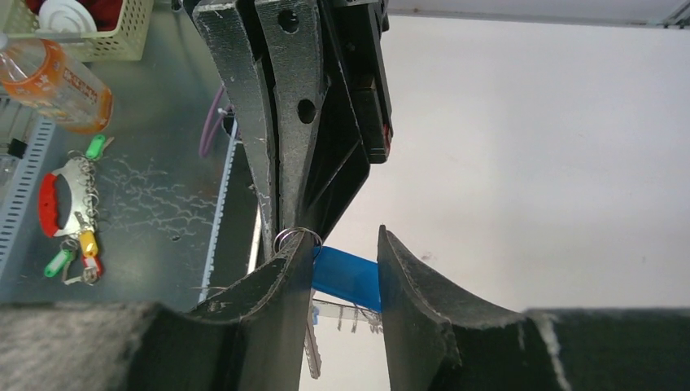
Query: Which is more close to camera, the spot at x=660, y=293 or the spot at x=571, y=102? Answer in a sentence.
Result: Of the spot at x=660, y=293 and the spot at x=571, y=102, the lower depth value goes to the spot at x=660, y=293.
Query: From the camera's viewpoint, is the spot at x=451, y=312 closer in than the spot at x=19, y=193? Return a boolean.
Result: True
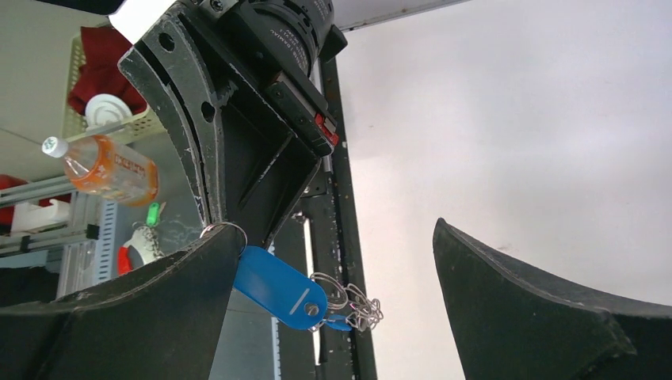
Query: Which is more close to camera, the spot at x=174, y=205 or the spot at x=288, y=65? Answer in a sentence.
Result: Of the spot at x=174, y=205 and the spot at x=288, y=65, the lower depth value goes to the spot at x=288, y=65.
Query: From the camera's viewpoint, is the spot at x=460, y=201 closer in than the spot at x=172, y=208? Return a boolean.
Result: True
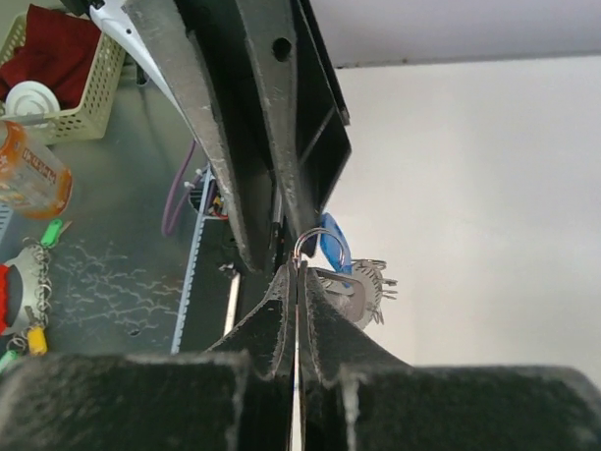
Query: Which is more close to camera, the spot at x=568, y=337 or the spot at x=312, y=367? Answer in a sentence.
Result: Of the spot at x=568, y=337 and the spot at x=312, y=367, the lower depth value goes to the spot at x=312, y=367.
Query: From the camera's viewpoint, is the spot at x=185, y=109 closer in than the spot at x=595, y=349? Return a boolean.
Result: True
